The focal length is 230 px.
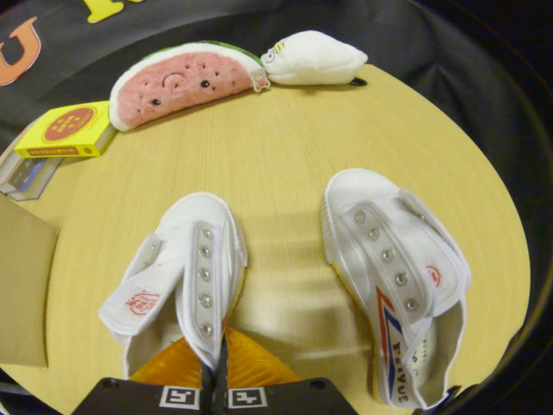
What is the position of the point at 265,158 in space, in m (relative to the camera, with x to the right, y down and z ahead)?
(-0.011, -0.070, 0.280)

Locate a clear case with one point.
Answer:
[24, 175]

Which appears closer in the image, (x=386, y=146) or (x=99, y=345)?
(x=99, y=345)

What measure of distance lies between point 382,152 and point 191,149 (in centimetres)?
26.6

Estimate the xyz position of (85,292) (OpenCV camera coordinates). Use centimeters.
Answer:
(-21.0, 11.0, 17.3)

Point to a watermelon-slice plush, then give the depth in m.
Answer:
[180,82], 0.302 m

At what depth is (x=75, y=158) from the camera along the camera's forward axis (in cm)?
35.0

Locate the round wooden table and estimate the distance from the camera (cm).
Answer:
[287,151], 28.6 cm

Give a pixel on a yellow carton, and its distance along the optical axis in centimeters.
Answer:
[70,130], 30.1 centimeters

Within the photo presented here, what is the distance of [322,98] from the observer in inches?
14.12

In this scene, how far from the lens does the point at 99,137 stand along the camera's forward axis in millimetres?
312

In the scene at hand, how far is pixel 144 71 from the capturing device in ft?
0.886

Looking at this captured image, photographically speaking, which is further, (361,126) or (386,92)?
(386,92)

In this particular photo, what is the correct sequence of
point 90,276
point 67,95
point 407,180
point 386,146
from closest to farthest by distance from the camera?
point 90,276 → point 407,180 → point 386,146 → point 67,95

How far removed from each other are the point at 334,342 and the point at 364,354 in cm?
3.2

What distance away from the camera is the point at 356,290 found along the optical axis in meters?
0.150

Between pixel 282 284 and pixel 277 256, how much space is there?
0.097 ft

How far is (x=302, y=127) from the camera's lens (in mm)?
314

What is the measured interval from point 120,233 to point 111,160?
0.197m

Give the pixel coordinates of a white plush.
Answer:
(315, 58)

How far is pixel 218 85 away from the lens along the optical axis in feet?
1.083

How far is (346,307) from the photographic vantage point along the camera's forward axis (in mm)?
167
